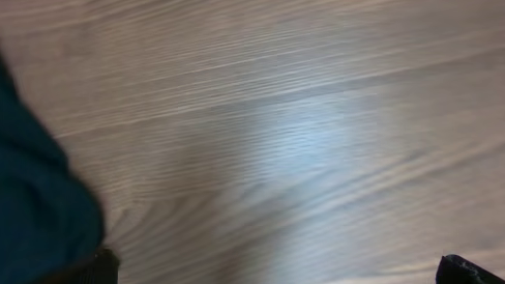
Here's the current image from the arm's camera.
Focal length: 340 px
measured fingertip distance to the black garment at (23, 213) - 33.6 cm.
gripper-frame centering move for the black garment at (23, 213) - Left by 24.7 cm, then down by 12.6 cm.
